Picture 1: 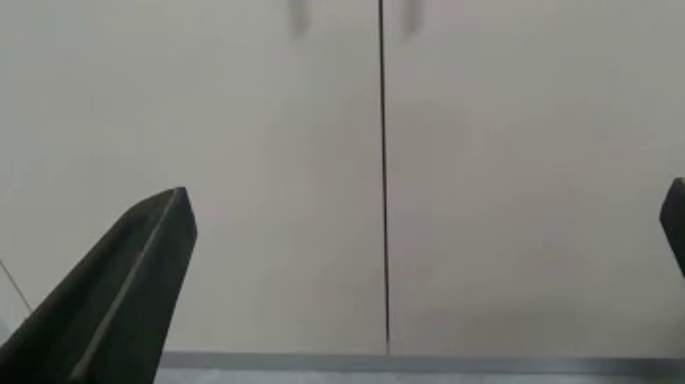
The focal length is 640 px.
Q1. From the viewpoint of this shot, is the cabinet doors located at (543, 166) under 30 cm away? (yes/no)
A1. no

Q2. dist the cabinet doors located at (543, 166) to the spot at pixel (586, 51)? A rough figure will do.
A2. 11 cm

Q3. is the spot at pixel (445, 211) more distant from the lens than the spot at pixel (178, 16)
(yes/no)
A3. yes

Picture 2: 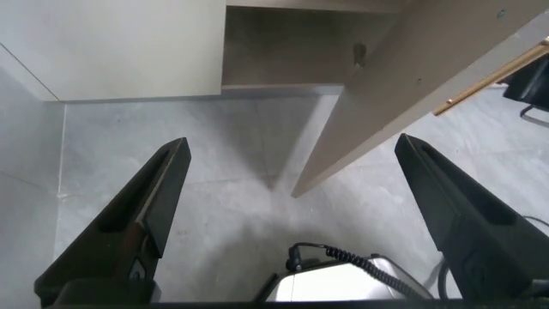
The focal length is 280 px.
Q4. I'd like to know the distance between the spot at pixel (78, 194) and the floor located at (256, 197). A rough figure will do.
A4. 47 cm

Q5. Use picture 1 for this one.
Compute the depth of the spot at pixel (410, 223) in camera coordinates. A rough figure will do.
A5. 58 cm

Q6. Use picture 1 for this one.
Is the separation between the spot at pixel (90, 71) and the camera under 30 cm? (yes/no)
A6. no

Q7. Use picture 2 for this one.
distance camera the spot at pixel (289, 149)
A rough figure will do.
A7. 89 cm

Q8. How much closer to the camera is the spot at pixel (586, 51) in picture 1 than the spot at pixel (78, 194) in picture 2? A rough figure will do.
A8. 26 cm

